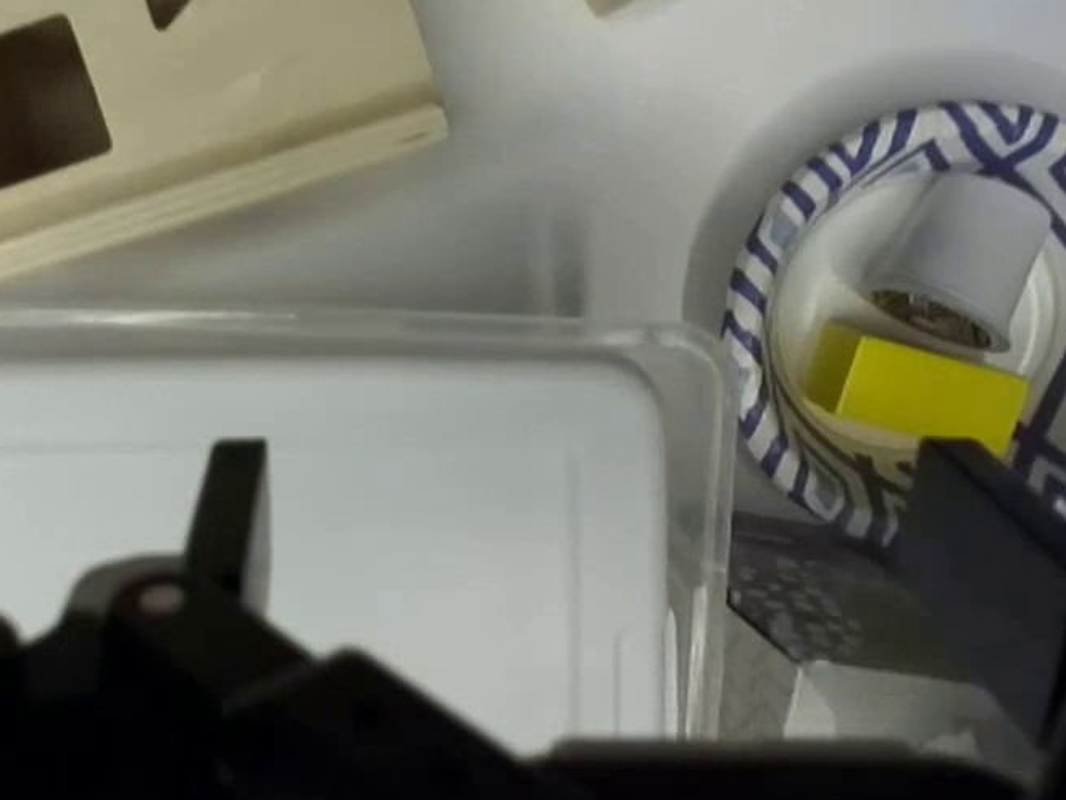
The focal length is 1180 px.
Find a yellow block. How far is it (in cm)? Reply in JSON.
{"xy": [892, 387], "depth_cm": 39.1}
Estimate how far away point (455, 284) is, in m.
0.397
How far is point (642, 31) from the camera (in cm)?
37.7
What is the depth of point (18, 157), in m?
0.286
